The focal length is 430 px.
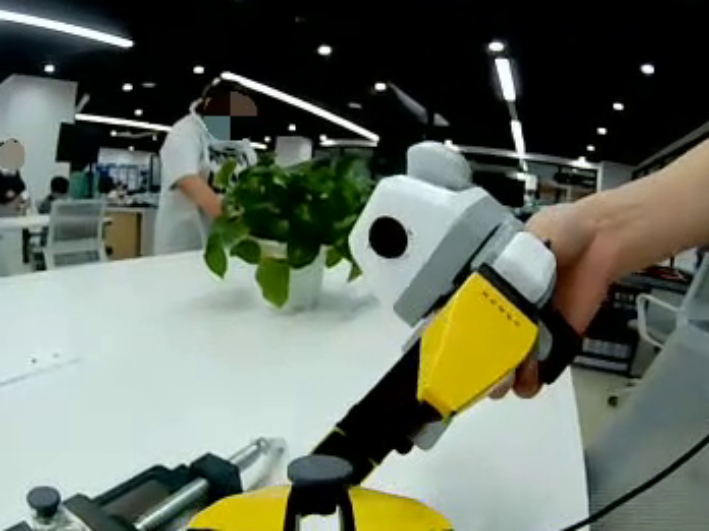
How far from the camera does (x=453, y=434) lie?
39.5 centimetres

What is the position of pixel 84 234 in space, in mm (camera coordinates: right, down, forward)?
(-1964, -266, 2724)

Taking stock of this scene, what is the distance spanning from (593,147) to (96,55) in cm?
659.4

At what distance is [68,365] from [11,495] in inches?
10.20

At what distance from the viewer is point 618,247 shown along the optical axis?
21.1 cm

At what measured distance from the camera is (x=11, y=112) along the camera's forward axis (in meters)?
3.635

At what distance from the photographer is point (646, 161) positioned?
5.009 m

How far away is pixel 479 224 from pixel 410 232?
0.118 ft

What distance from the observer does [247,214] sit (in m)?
0.739

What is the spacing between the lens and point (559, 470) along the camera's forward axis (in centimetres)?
33.3

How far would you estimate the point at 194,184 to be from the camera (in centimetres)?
144.7

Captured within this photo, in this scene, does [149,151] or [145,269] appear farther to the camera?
[149,151]

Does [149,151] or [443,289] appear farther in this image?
[149,151]

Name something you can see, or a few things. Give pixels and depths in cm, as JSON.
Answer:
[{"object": "held stopper", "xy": [318, 475], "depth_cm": 10.8}]

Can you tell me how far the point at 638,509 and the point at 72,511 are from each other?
0.380 meters

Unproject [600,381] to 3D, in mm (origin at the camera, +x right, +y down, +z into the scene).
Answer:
(1605, 701, 2394)

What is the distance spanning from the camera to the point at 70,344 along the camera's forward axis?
49.5 centimetres

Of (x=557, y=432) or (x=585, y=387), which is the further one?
(x=585, y=387)
